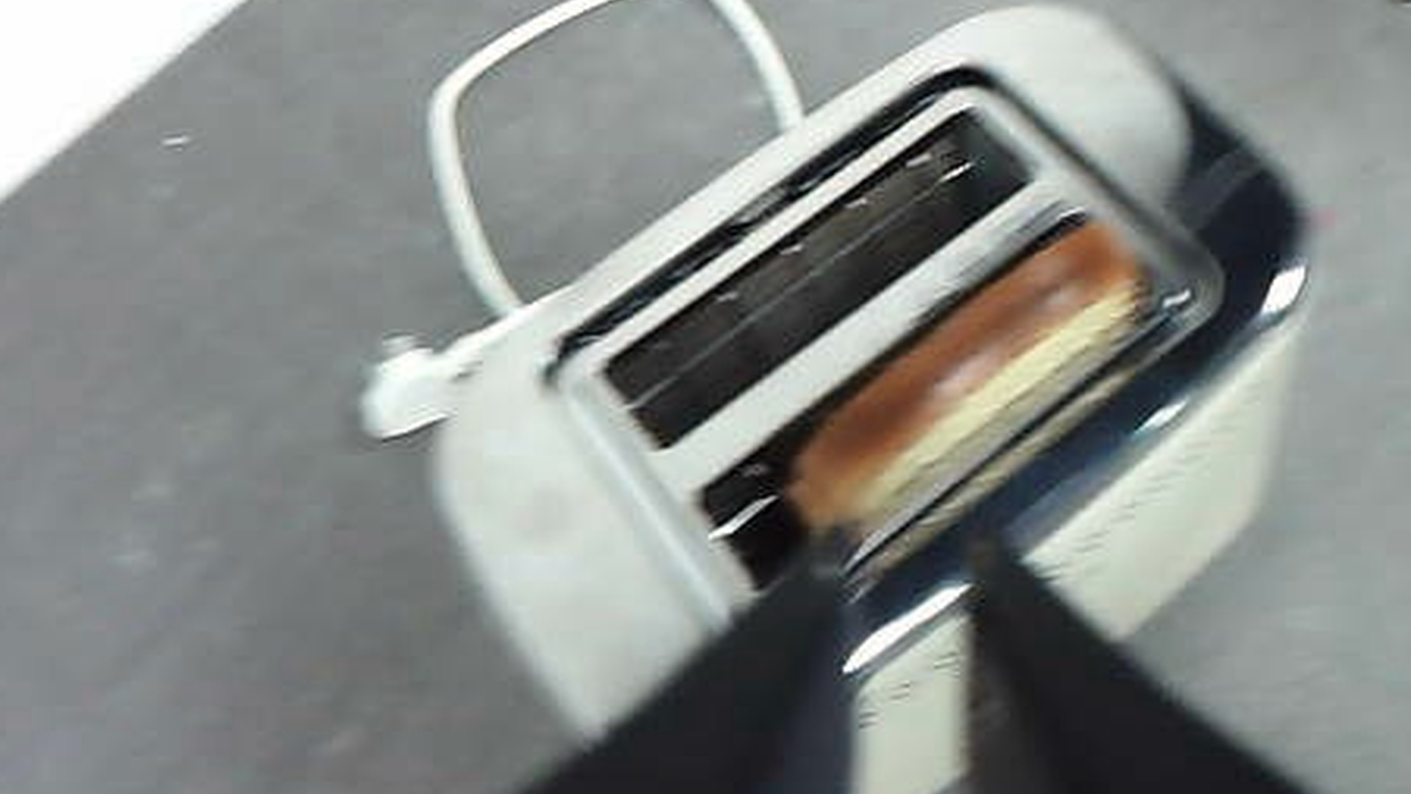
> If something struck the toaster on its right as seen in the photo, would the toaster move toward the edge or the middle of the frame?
The middle
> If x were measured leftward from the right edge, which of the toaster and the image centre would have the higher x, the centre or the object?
The centre
